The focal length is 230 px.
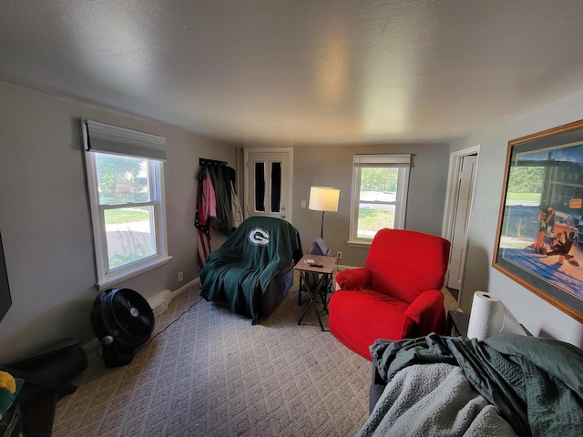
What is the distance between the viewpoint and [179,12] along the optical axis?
0.81m

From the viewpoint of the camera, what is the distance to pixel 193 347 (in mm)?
2121

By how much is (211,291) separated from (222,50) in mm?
2331

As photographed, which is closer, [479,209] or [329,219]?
[479,209]

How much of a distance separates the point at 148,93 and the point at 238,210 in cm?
240

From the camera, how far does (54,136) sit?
175cm

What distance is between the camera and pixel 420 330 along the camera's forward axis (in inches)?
69.0

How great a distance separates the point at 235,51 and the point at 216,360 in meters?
2.19

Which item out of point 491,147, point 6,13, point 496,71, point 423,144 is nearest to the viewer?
point 6,13

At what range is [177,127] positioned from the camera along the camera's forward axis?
2695 mm

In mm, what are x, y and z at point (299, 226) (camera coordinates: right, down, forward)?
(138, 138, 4172)

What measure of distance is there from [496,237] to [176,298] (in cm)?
346

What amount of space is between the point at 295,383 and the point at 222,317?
1165 mm

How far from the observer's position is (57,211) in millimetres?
1796

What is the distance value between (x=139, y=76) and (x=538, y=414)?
86.4 inches

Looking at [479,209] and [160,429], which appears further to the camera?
[479,209]

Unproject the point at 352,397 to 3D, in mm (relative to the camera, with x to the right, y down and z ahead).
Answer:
(427, 1262, 1655)

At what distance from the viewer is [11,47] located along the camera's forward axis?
107 centimetres

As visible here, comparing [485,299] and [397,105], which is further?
[397,105]

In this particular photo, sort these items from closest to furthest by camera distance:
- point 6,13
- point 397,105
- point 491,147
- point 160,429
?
point 6,13
point 160,429
point 397,105
point 491,147

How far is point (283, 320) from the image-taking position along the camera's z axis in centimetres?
257

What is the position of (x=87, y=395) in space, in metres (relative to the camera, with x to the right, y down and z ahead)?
(-1.41, 1.22, 1.62)

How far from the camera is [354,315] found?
2047mm
